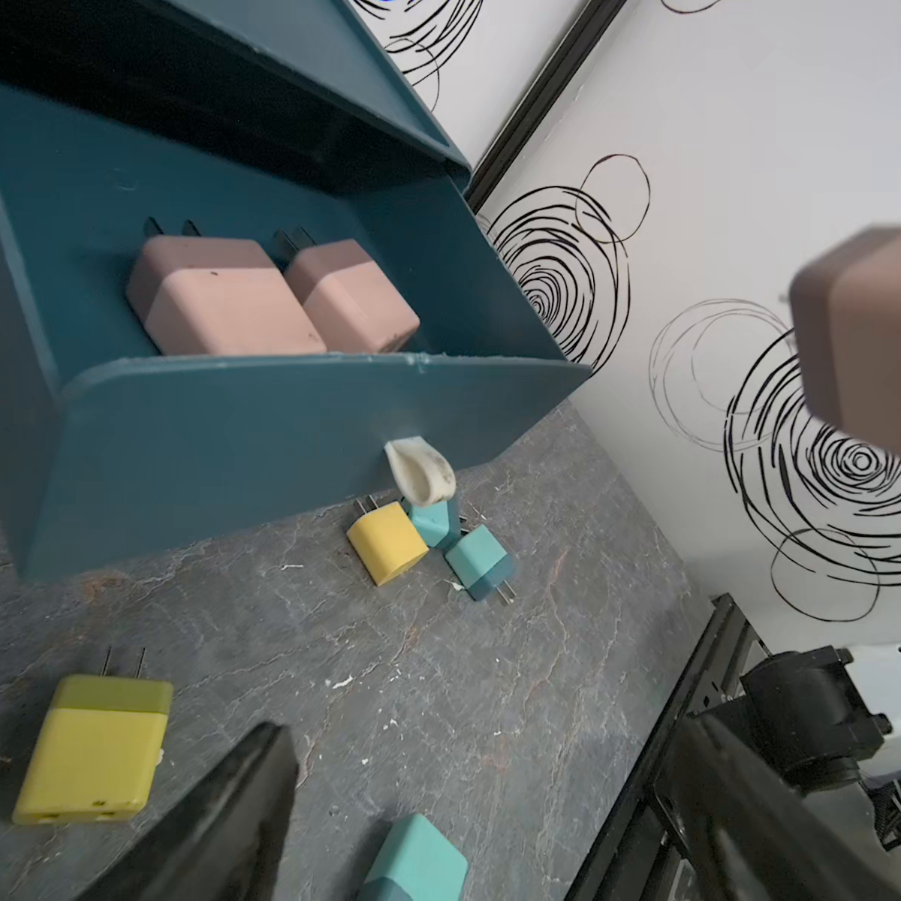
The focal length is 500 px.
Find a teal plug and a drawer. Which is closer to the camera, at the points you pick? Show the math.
Teal plug: at (420, 868), depth: about 24.4 cm
Drawer: at (140, 452), depth: about 9.0 cm
Comparison: 9.0 < 24.4
Answer: drawer
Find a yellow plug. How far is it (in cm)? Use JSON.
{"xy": [100, 739], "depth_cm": 19.6}
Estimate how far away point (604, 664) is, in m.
0.46
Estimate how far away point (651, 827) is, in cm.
38.7
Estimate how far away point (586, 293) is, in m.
0.80
